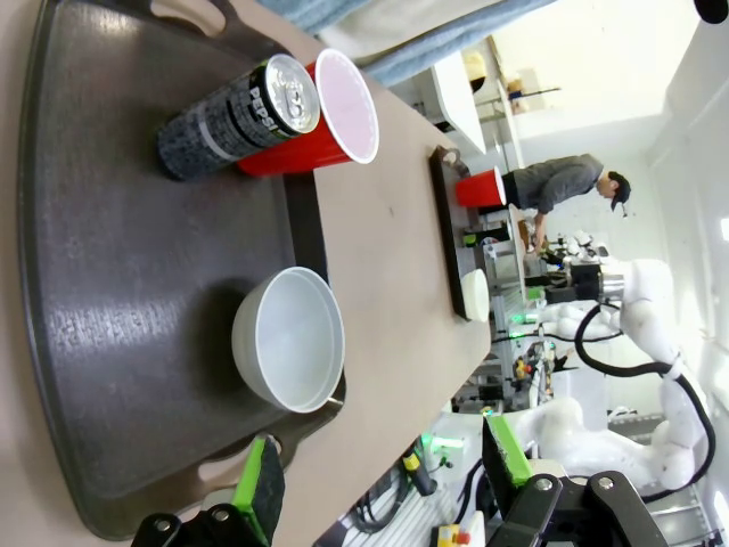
How far off is pixel 677,221 from whoever took this picture? Tell me briefly.
Roughly 298.2 cm.
Is pixel 58,141 nearer the camera than pixel 207,452 is? True or false?
True.
Pixel 416,496 or pixel 305,186, which one's closer? Answer in a sentence.
Pixel 305,186 is closest.
hey which is further back, pixel 188,501 or pixel 319,284
Answer in a sentence.
Pixel 319,284 lies farther out.
